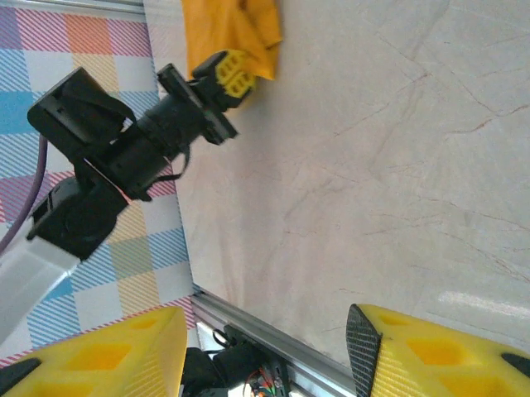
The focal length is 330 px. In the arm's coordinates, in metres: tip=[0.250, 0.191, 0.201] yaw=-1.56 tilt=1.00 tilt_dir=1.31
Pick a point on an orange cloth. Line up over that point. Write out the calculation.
Orange cloth: pixel (230, 31)
Where the gripper would land: (529, 213)
Gap right in the image ≈ -0.289 m
Gap up in the image ≈ 0.160 m
Image right, in the arm's axes = (cos(yaw), sin(yaw)) = (cos(-1.56), sin(-1.56)) = (0.011, -1.000)
Image up, in the arm's axes = (-sin(yaw), cos(yaw)) = (1.000, 0.011)
Move = gap right × image right + gap up × image up = -0.289 × (0.011, -1.000) + 0.160 × (1.000, 0.011) = (0.157, 0.291) m
New position = tip + move = (0.250, 0.191) + (0.157, 0.291) = (0.407, 0.482) m
Length of the move = √(0.157² + 0.291²) = 0.331 m
Lined up before moving (within 0.02 m)? 0.331 ≥ 0.02, so no
